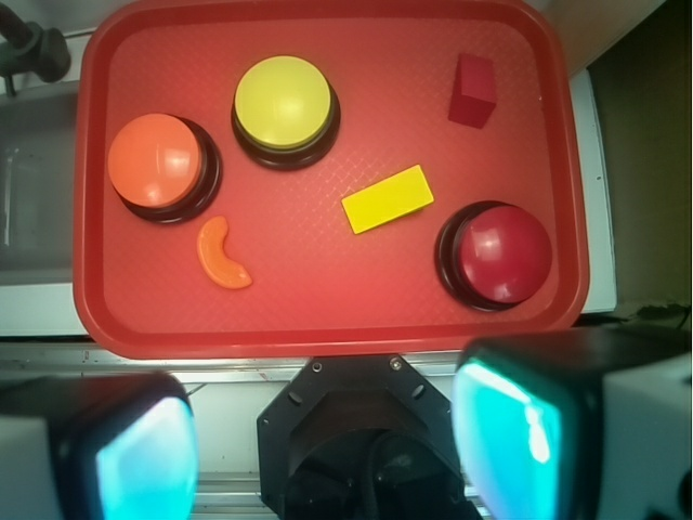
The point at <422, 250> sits twenty-nine centimetres from the camera.
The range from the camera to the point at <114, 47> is twenty-nine centimetres.
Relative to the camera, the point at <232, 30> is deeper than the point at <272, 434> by four centimetres.
